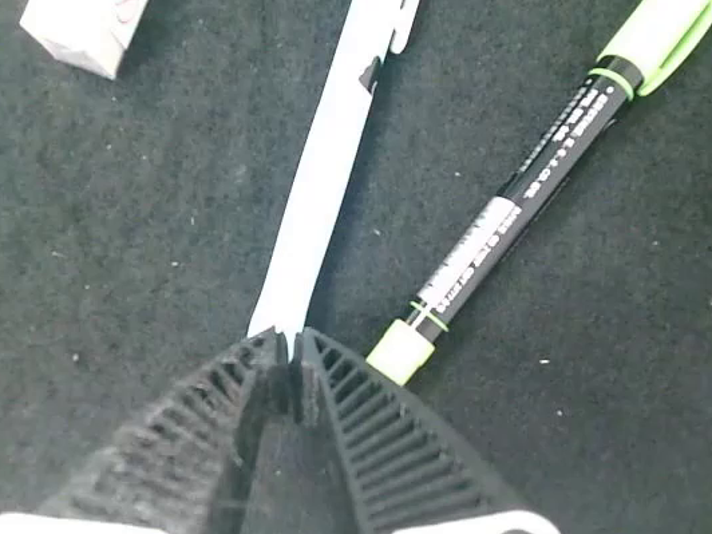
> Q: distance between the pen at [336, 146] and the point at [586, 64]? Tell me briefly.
Around 0.061 m.
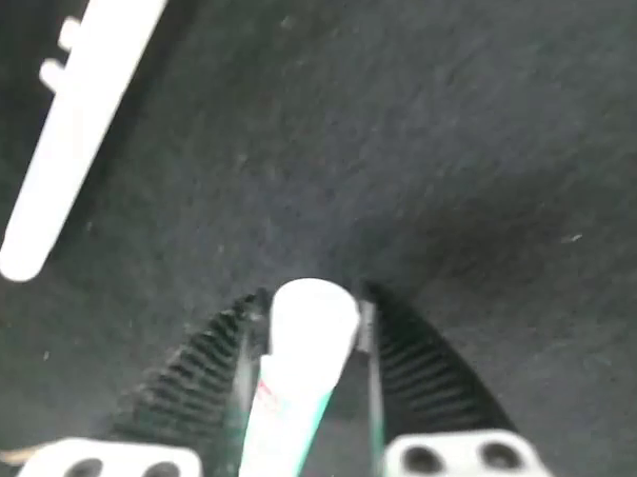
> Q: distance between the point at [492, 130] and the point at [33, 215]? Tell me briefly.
Around 0.123 m.
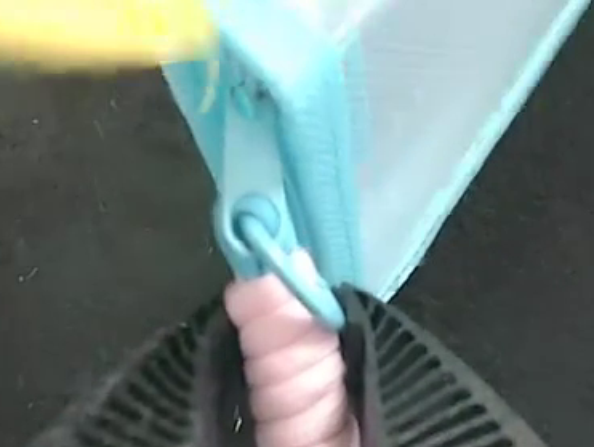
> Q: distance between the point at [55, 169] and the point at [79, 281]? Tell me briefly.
Around 0.031 m.
